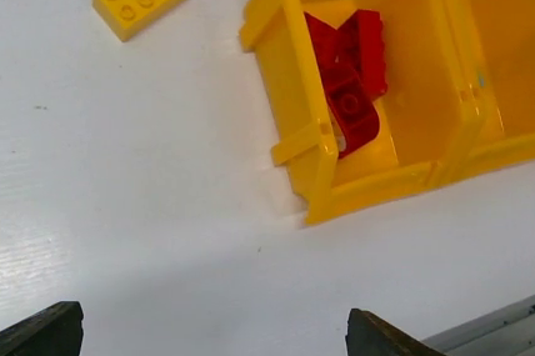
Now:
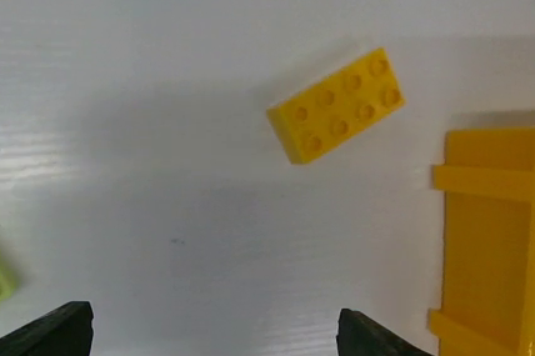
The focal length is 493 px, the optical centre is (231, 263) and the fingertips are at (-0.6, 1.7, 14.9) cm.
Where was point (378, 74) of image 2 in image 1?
out of view
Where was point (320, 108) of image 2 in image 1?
out of view
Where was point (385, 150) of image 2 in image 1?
[197, 27]
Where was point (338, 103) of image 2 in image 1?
out of view
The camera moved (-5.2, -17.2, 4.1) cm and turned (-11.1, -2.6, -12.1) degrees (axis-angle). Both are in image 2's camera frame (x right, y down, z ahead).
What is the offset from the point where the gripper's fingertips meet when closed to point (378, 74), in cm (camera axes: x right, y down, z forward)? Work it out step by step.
Match in image 1: out of view, so can't triangulate
Depth ~ 24.0 cm
Right of the camera = (x - centre x) * depth / focal length = (378 - 231) * 24.0 / 493 = 7.2 cm
Down from the camera = (y - centre y) * depth / focal length = (74 - 263) * 24.0 / 493 = -9.2 cm
Offset = (right, down, depth) - fingertips = (7.2, -9.2, 24.0) - (-0.6, 1.7, 14.9) = (7.8, -10.9, 9.1) cm
Between the fingers? no
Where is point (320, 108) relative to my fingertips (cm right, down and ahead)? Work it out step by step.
Match in image 1: out of view, so can't triangulate
Depth ~ 23.9 cm
Right of the camera = (x - centre x) * depth / focal length = (320 - 231) * 23.9 / 493 = 4.3 cm
Down from the camera = (y - centre y) * depth / focal length = (108 - 263) * 23.9 / 493 = -7.5 cm
Offset = (right, down, depth) - fingertips = (4.3, -7.5, 23.9) - (-0.6, 1.7, 14.9) = (4.9, -9.2, 9.0) cm
Between the fingers? no
